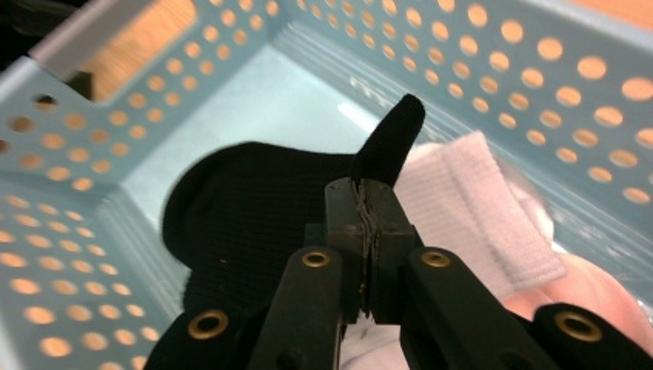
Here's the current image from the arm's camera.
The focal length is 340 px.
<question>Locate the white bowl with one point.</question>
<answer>I can't tell, because I don't see any white bowl.</answer>
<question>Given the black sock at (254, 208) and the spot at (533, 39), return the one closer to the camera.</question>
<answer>the spot at (533, 39)</answer>
